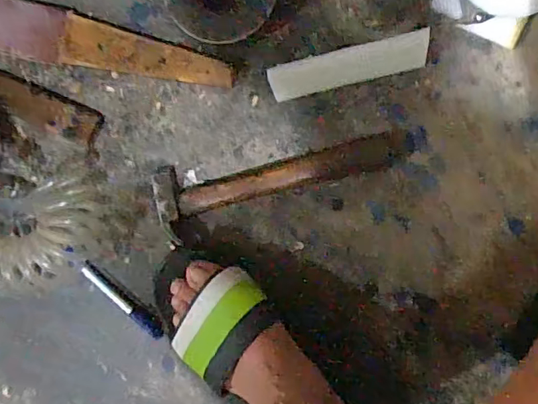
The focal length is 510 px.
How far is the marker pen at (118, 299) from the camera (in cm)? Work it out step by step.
Opposite edges: (83, 264), (163, 335)
Physical span across the line of sight ~ 11.3 cm
Span in the image = sqrt((163 - 83)**2 + (335 - 264)**2) = 107 px
Depth = focal length * physical span / span in the image = 510 * 11.3 / 107 = 53.9 cm
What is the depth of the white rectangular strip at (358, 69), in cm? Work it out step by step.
Opposite edges: (269, 84), (429, 43)
Physical span across the line of sight ~ 16.1 cm
Span in the image = sqrt((429 - 269)**2 + (84 - 43)**2) = 165 px
Depth = focal length * physical span / span in the image = 510 * 16.1 / 165 = 49.8 cm
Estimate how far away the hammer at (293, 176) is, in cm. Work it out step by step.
Opposite edges: (162, 227), (410, 133)
Physical span across the line of sight ~ 26.3 cm
Span in the image = sqrt((410 - 162)**2 + (227 - 133)**2) = 265 px
Depth = focal length * physical span / span in the image = 510 * 26.3 / 265 = 50.6 cm
